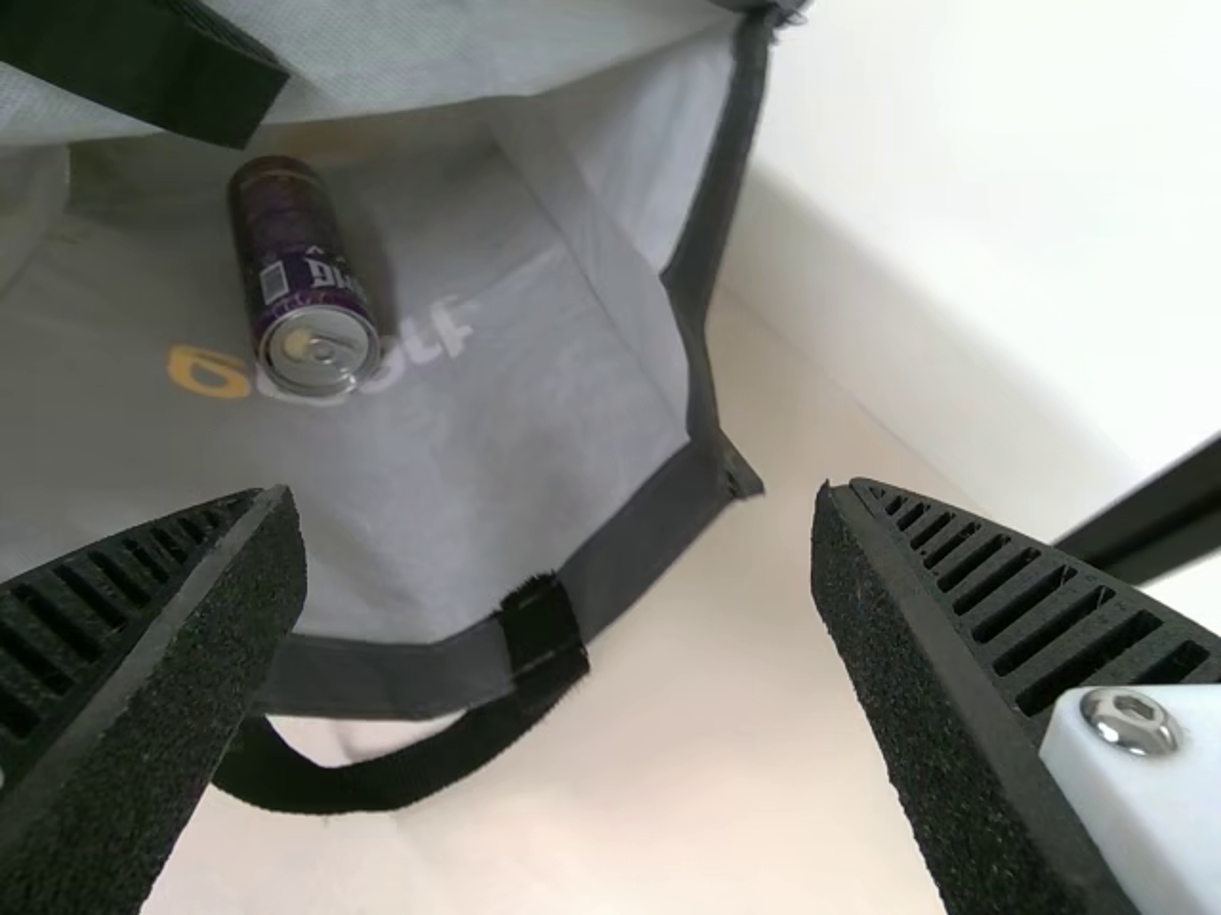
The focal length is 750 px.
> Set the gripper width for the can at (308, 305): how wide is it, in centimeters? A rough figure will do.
5
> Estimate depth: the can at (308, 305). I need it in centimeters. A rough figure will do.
35
